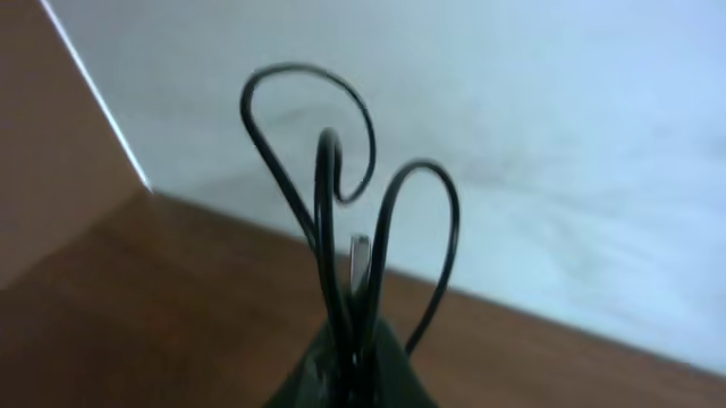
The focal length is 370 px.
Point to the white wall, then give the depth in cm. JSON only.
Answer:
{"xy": [545, 147], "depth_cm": 22.2}

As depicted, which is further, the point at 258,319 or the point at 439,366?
the point at 258,319

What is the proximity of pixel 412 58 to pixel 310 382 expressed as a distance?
20.5 cm

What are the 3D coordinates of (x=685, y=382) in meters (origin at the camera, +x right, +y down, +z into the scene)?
(0.226, 0.125, 0.256)

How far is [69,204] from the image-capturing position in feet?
1.25

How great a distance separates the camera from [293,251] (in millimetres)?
363

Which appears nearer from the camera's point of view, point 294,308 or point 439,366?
point 439,366

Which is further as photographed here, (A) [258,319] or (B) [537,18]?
(A) [258,319]

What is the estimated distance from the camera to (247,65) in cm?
28.0

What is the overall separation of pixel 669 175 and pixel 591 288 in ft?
0.34

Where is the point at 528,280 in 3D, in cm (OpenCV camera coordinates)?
(13.1, 6.0, 29.2)

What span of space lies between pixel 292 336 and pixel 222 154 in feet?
0.61

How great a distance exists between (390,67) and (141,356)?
28.5 centimetres

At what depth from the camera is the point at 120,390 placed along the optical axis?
0.26m

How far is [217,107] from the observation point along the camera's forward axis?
1.057ft

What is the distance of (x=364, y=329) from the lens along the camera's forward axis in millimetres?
83

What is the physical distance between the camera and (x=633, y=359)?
26.9 cm

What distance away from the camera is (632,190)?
0.21 m
